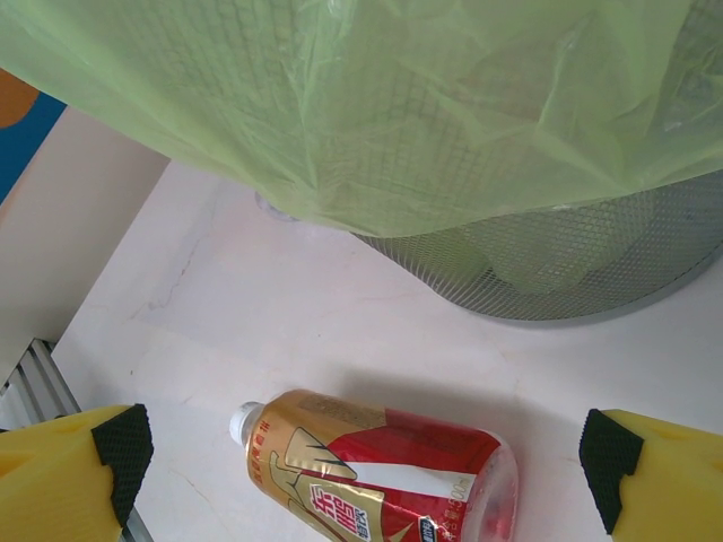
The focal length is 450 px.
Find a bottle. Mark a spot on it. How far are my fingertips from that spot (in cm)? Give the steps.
Where the fingertips would meet: at (365, 429), depth ≈ 9.4 cm
Bottle: at (367, 473), depth ≈ 20.1 cm
Forward = object depth - fingertip depth = 20.1 - 9.4 = 10.7 cm
Right of the fingertips ≈ 0.2 cm
Down from the fingertips ≈ 5.9 cm
Straight-line distance = √(forward² + right² + down²) = √(10.7² + 0.2² + 5.9²) = 12.2 cm
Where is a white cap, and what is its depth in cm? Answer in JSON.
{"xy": [240, 417], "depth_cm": 29.3}
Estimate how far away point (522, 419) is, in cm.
23.9
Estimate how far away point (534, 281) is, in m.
0.20
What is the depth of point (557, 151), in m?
0.10
